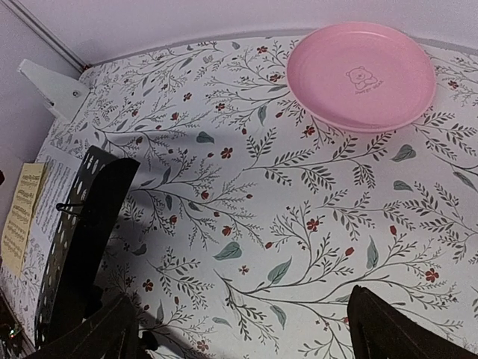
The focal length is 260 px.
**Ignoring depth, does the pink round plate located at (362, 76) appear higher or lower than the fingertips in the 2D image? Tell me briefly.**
In the 2D image, the pink round plate located at (362, 76) appears higher than the fingertips.

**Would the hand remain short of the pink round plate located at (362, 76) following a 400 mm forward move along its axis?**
No.

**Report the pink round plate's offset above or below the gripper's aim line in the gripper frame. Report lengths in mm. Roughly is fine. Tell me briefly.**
Target offset 84 mm up.

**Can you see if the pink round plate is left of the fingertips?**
No.

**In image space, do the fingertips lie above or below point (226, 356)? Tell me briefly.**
In the frame, the fingertips are above point (226, 356).

